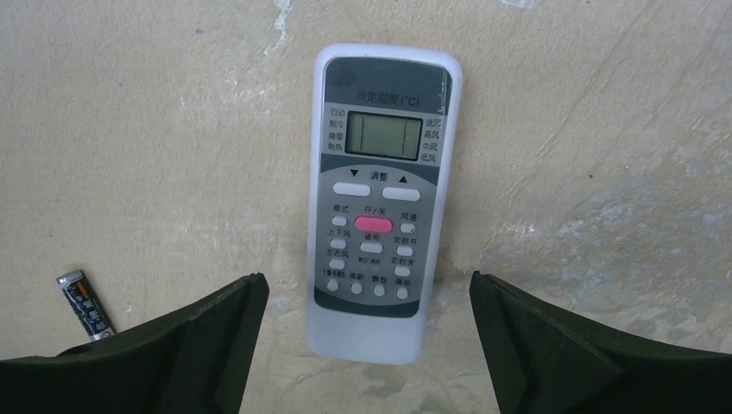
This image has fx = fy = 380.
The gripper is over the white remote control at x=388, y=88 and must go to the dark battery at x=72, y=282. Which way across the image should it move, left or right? left
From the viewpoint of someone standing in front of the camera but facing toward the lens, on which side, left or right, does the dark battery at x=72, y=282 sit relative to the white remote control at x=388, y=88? right
